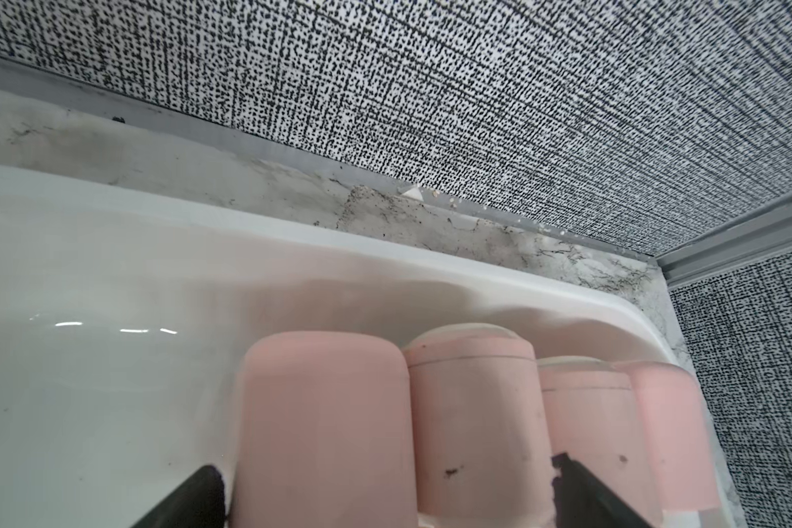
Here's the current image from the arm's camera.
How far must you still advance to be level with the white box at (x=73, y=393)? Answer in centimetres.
The white box at (x=73, y=393): 3.7 cm.
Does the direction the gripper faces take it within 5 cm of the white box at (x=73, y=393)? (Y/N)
N
